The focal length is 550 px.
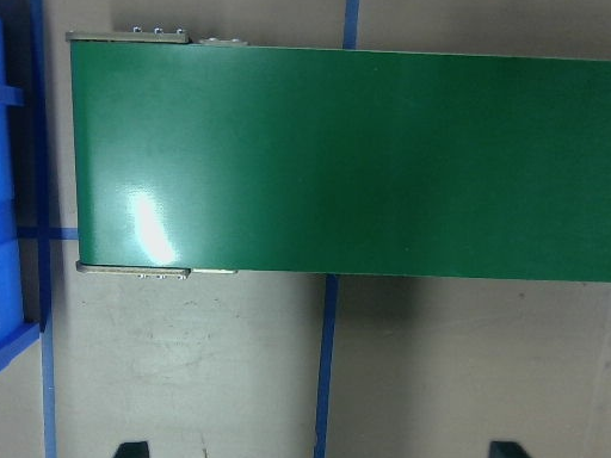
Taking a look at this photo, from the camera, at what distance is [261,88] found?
369 mm

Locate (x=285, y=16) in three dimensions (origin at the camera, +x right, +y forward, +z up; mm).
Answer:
(-15, 428, 162)

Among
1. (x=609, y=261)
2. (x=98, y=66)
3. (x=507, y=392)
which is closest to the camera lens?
(x=98, y=66)

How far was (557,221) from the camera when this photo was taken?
1.280 feet

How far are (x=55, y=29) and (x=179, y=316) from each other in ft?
0.81

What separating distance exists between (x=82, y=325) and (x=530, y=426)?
15.80 inches

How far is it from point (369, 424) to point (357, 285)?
0.13 metres

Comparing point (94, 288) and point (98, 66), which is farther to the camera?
point (94, 288)

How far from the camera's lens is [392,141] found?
1.239 ft

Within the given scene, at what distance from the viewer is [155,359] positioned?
1.534 feet

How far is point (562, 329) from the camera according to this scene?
0.48 metres

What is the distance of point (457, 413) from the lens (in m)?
0.49

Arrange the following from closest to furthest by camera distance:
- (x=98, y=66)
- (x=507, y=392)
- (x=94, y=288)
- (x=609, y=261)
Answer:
(x=98, y=66), (x=609, y=261), (x=94, y=288), (x=507, y=392)

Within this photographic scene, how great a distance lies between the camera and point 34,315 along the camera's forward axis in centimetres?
45.6

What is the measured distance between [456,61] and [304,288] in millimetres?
209

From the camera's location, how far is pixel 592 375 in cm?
48.8

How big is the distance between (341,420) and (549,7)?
37.3 centimetres

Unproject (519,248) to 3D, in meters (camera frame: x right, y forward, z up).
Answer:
(0.149, 0.392, -0.014)

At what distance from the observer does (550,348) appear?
1.582 ft

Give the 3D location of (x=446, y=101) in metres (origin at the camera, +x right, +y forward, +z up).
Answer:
(0.093, 0.375, 0.084)

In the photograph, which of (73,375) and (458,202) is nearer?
(458,202)

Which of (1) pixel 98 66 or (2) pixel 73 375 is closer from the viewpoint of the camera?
(1) pixel 98 66

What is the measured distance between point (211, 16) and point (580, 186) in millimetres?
293
